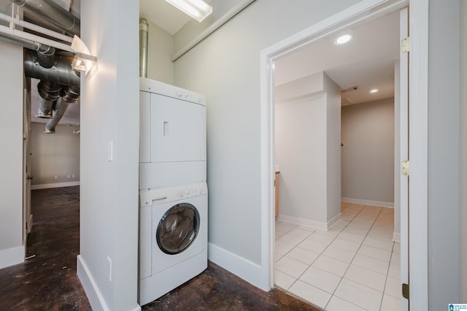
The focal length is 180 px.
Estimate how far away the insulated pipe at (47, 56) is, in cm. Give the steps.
Endpoints: (46, 45), (46, 68)
Actual size ≈ 26.5 cm
Size in pixels = 68 - 45 = 23 px
Depth = focal length · actual size / size in pixels = 180 · 26.5 / 23 = 207.4 cm
